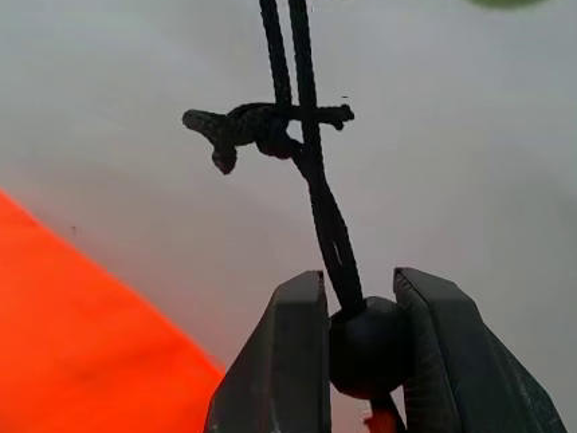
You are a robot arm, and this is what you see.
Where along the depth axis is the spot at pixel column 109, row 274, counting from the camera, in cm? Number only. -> 13.7
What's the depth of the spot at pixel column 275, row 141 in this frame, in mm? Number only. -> 92
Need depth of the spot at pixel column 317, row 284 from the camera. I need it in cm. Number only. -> 9.0
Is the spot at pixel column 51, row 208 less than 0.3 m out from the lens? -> yep
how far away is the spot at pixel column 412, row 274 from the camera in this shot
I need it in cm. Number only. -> 9.8
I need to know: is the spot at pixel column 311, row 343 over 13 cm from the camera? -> nope
